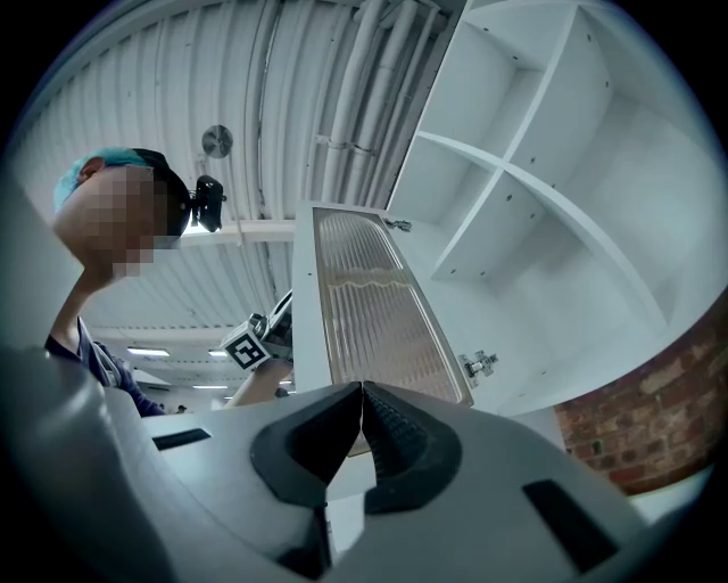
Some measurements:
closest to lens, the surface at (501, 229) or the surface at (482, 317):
The surface at (501, 229)
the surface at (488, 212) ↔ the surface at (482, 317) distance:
229 mm
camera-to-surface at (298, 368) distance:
212 mm
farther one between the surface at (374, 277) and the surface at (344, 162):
The surface at (344, 162)
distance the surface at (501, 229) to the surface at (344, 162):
983 mm
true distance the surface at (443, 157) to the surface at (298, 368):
653 mm
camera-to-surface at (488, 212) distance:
257 mm
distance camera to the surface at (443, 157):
420 mm
